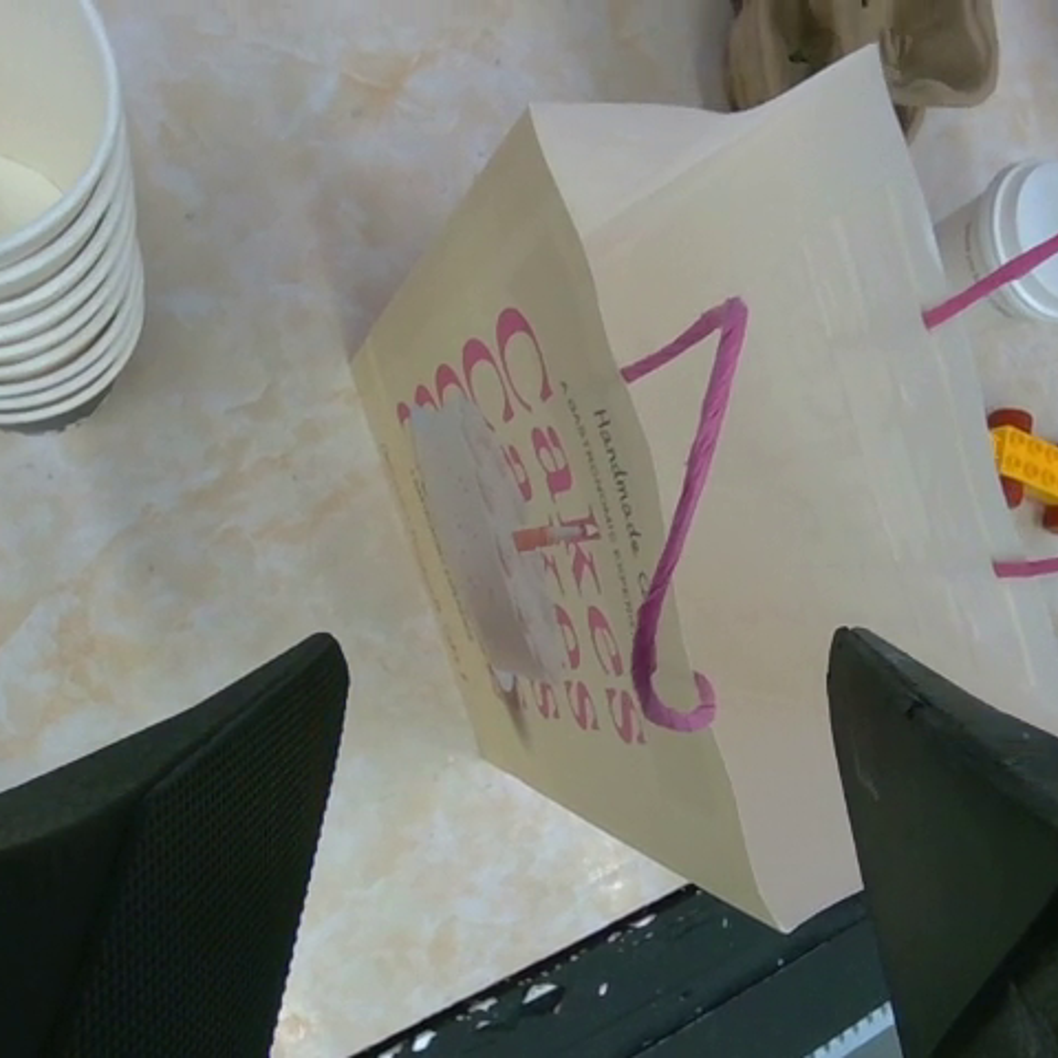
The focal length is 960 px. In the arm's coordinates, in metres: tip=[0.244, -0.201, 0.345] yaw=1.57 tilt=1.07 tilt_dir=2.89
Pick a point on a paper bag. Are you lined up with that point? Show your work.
Paper bag: pixel (644, 214)
Where the gripper would land if lowered straight down: (299, 662)
Gap right in the image ≈ 0.038 m
Gap up in the image ≈ 0.105 m
Image right, in the arm's axes = (cos(yaw), sin(yaw)) = (cos(1.57), sin(1.57)) = (0.001, 1.000)
Image up, in the arm's axes = (-sin(yaw), cos(yaw)) = (-1.000, 0.001)
Move = gap right · image right + gap up · image up = 0.038 · (0.001, 1.000) + 0.105 · (-1.000, 0.001) = (-0.105, 0.038) m
Goal = tip + move = (0.244, -0.201) + (-0.105, 0.038) = (0.139, -0.163) m
Length of the move = √((-0.105)² + 0.038²) = 0.112 m
Lined up (within 0.02 m)? 0.112 ≥ 0.02, so no
